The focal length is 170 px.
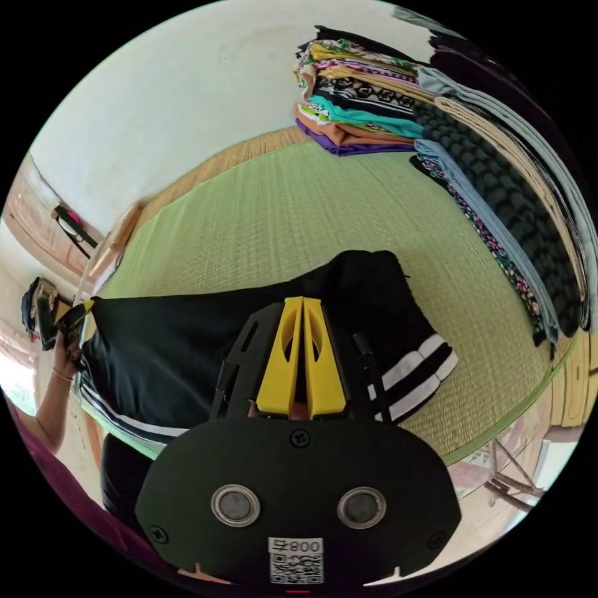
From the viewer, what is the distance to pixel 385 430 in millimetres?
45

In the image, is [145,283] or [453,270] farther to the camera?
[145,283]

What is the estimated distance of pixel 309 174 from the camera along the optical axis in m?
0.389

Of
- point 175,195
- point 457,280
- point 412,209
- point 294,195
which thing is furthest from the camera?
point 175,195

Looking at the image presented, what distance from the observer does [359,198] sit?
0.316 meters

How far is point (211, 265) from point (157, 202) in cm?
85.2

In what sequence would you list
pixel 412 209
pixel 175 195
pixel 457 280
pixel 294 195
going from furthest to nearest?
1. pixel 175 195
2. pixel 294 195
3. pixel 412 209
4. pixel 457 280

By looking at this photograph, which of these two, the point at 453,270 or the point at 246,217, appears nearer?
the point at 453,270

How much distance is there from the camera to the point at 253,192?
1.365ft

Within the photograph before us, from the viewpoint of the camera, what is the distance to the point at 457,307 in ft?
0.639

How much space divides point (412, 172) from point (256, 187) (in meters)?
0.423

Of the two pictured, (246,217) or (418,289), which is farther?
(246,217)

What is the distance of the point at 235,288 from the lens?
29.9 cm

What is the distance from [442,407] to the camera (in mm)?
153

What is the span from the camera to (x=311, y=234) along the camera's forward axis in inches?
11.93

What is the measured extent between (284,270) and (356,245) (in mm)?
126

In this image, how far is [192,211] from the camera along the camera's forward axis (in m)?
0.477

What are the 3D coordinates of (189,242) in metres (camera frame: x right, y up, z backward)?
(-0.307, 0.168, -0.403)

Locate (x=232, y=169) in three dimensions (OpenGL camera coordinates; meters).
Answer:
(-0.270, 0.522, -0.531)

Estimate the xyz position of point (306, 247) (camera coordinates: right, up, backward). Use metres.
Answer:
(0.008, 0.098, -0.294)

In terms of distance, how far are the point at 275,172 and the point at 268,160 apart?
0.397ft

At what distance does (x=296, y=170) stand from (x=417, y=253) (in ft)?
1.300

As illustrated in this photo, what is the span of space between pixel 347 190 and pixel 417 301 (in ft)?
0.914
